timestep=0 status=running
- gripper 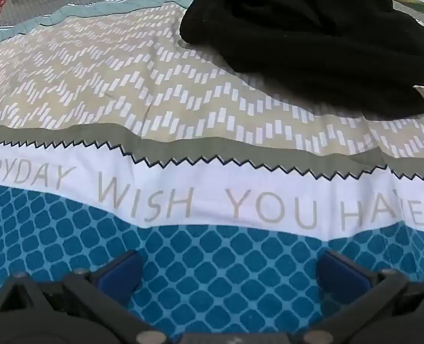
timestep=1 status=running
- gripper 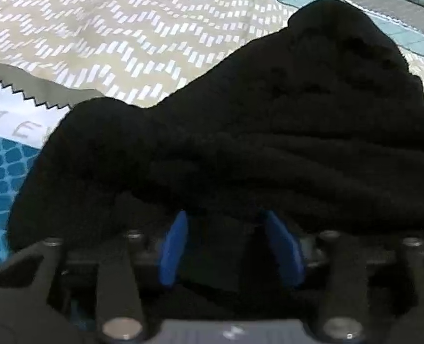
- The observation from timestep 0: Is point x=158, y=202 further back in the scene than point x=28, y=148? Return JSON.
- {"value": false}
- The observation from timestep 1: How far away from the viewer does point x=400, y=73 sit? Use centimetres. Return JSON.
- {"value_cm": 22.2}
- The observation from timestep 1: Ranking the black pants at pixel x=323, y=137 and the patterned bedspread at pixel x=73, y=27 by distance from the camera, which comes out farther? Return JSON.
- {"value": "patterned bedspread"}
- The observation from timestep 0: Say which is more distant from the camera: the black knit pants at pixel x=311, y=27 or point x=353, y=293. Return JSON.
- {"value": "black knit pants at pixel x=311, y=27"}
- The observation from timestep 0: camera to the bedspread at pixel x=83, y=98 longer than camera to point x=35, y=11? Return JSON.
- {"value": false}
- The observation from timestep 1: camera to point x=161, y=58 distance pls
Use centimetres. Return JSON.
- {"value_cm": 27.7}
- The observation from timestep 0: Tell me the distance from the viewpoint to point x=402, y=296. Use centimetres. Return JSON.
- {"value_cm": 7.0}
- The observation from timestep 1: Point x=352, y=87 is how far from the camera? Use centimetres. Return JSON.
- {"value_cm": 22.3}
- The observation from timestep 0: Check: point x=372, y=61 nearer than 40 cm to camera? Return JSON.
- {"value": true}
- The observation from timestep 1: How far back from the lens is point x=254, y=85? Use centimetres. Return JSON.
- {"value_cm": 22.3}
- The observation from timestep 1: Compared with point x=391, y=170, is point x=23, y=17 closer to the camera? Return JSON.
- {"value": false}
